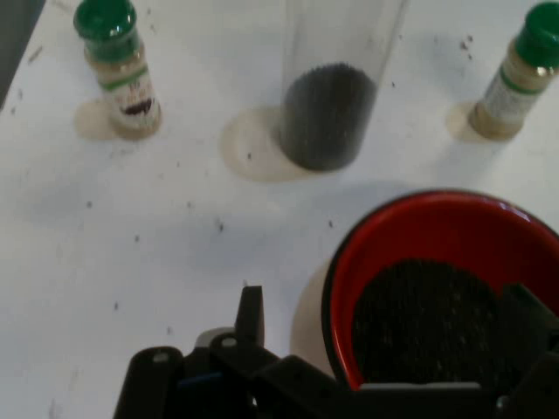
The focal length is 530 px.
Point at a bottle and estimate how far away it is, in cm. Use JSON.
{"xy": [518, 78], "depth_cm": 35.3}
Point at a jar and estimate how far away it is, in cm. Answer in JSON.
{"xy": [330, 96], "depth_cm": 31.5}
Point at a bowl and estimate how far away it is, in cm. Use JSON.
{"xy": [437, 214], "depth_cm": 32.3}
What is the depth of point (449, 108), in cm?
41.6
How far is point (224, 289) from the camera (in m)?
0.349
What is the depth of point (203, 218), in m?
0.372
